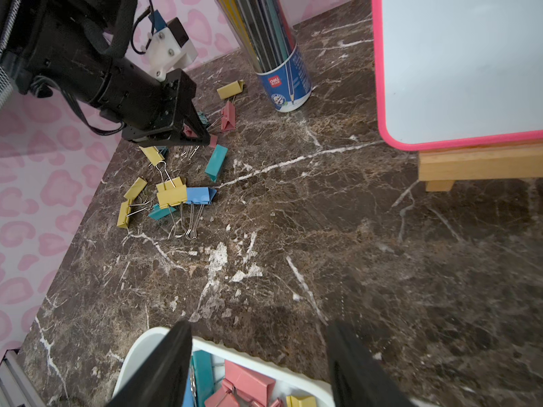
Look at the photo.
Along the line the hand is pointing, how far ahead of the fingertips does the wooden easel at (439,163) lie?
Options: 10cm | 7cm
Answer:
10cm
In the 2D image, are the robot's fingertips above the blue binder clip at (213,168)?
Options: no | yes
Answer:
no
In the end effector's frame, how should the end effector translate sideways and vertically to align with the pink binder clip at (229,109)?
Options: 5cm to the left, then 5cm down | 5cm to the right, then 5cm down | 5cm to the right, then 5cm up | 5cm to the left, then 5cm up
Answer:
5cm to the left, then 5cm up
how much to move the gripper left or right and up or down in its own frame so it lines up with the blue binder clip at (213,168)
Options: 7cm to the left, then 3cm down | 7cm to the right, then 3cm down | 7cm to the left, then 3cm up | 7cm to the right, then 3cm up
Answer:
7cm to the left, then 3cm down
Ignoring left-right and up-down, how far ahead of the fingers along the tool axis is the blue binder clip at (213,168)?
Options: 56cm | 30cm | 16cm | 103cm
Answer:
30cm
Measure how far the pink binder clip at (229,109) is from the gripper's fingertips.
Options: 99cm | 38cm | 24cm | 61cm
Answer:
38cm
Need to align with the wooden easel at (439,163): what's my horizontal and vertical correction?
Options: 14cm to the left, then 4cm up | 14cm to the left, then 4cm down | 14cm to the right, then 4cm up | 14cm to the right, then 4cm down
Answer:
14cm to the right, then 4cm up
